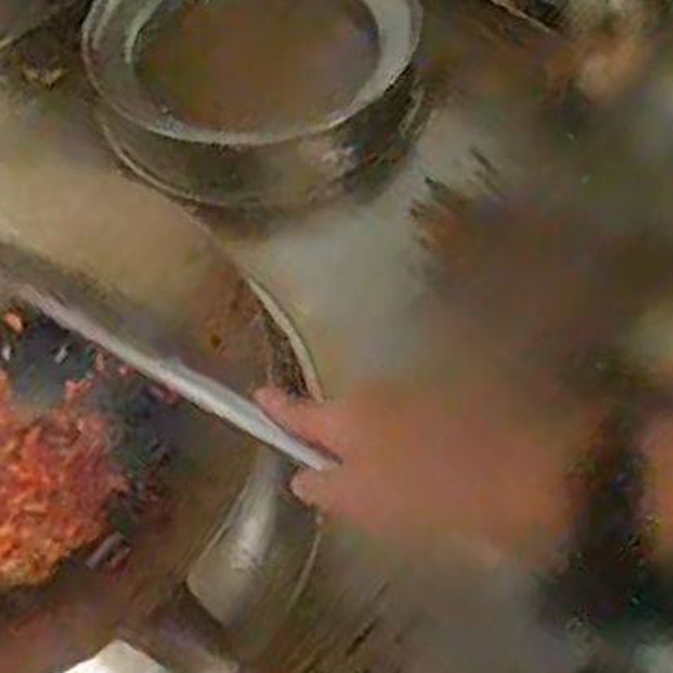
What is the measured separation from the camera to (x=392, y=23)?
1.03 m

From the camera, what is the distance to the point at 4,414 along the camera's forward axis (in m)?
0.80

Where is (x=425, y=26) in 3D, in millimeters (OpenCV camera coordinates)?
(91, -315, 1027)

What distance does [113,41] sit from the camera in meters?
0.97

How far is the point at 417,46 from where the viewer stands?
1.03 m

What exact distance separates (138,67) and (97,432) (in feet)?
1.29

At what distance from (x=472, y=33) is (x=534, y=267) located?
0.28 m

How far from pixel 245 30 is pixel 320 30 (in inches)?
3.04

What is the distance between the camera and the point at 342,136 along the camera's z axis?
3.186 feet

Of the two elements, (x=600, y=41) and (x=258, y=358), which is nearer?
(x=258, y=358)

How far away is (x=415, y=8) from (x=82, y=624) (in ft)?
2.28

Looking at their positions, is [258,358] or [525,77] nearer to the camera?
[258,358]

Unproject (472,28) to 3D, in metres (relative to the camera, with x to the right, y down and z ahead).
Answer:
(0.137, -0.308, 1.012)

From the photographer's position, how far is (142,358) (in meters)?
0.65

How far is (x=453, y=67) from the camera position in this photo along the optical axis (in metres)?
1.02

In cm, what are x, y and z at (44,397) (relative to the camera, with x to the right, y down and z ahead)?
(-22.3, 4.6, 79.8)

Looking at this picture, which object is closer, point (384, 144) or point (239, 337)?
point (239, 337)

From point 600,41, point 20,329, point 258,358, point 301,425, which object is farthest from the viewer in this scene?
point 600,41

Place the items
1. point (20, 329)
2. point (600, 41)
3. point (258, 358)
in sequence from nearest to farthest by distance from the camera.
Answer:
1. point (258, 358)
2. point (20, 329)
3. point (600, 41)

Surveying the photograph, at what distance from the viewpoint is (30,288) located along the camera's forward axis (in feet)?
2.26

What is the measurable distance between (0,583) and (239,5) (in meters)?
0.60

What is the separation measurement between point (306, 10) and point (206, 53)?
0.11m

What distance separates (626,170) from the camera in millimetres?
951
